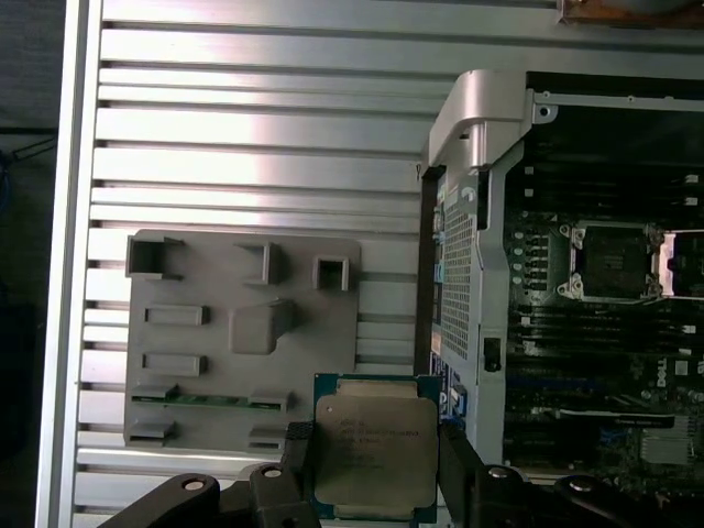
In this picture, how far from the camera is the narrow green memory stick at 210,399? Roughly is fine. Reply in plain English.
Estimated at 41 centimetres.
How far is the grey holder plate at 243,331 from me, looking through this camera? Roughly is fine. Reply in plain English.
Around 28 centimetres.
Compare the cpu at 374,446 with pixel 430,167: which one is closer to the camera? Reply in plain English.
The cpu at 374,446 is closer to the camera.
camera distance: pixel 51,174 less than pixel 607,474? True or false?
False
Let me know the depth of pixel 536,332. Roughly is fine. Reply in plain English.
Approximately 40 centimetres.
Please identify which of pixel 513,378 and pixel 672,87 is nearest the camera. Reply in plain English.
It's pixel 672,87.
